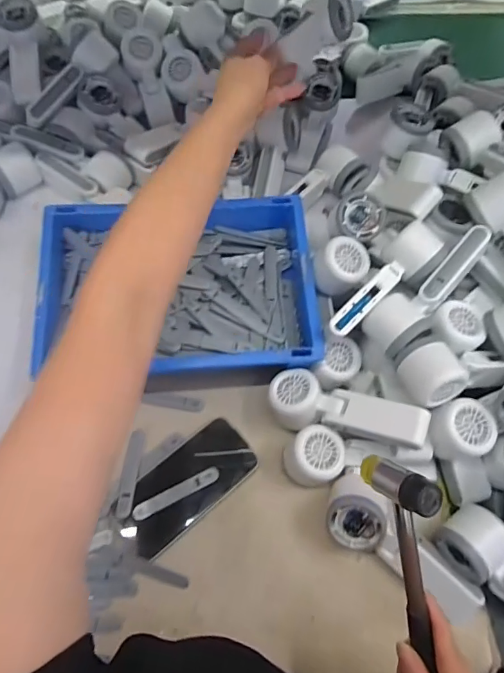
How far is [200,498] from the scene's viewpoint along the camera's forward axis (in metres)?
0.482

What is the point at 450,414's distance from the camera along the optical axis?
0.452 metres

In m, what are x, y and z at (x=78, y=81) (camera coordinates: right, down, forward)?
(-0.244, -0.358, 0.627)

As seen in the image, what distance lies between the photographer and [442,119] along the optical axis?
25.60 inches

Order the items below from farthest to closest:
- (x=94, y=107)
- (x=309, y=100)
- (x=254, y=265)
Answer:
(x=309, y=100) > (x=94, y=107) > (x=254, y=265)

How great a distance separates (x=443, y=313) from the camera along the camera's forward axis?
488mm

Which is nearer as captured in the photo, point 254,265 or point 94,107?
point 254,265

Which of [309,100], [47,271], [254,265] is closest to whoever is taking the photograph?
[47,271]

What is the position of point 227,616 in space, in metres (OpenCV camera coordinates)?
(-0.025, 0.278, 0.443)

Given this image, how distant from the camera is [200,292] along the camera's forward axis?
513 mm

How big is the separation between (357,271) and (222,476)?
274 millimetres

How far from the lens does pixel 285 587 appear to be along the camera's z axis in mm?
461

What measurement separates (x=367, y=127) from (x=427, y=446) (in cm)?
55.1

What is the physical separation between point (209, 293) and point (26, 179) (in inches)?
12.56

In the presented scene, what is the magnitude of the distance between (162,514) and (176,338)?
0.612 feet

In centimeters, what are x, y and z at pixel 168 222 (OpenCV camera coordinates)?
(-6.8, -9.4, 36.7)

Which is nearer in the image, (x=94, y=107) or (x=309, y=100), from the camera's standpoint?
(x=94, y=107)

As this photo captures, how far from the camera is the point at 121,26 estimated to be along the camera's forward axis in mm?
688

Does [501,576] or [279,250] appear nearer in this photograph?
[501,576]

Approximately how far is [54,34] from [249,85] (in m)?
0.474

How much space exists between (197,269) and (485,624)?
0.480 m

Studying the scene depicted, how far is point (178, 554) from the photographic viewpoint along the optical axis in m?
0.463

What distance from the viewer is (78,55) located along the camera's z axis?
2.036 feet
